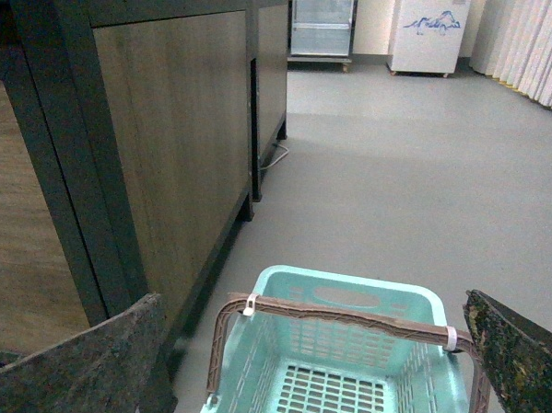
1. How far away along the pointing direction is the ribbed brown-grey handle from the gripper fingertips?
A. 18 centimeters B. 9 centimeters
A
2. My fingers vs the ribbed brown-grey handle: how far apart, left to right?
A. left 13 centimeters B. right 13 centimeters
B
